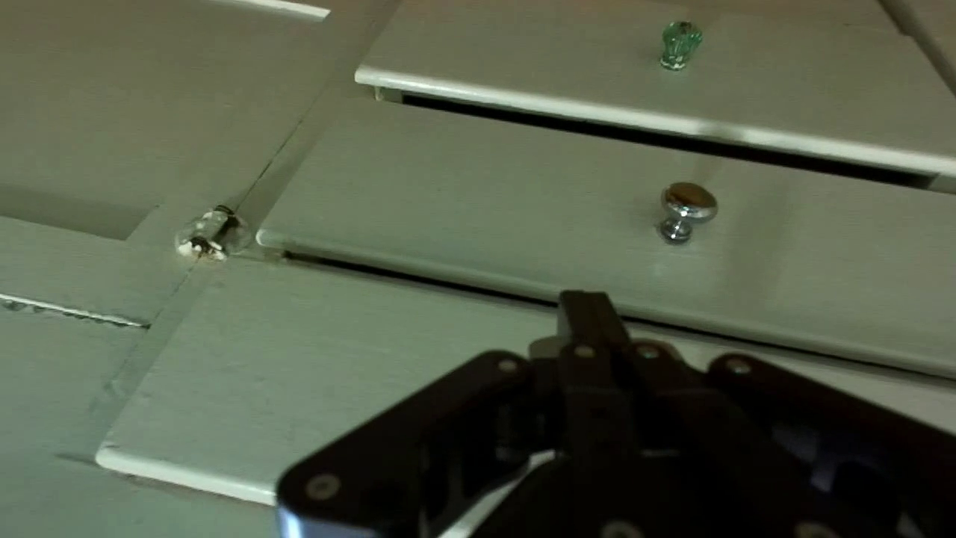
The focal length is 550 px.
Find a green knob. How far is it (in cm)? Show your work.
Location: (680, 45)
Edge pixels: (661, 35), (692, 55)
Apparent size = √((692 − 661)² + (55 − 35)²) = 37 px
Physical size ≈ 2.7 cm
Distance from the camera = focal length × physical size ÷ apparent size = 550 × 2.7 ÷ 37 = 40.1 cm
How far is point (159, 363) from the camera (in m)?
0.243
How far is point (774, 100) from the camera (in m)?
0.393
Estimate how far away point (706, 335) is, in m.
0.277
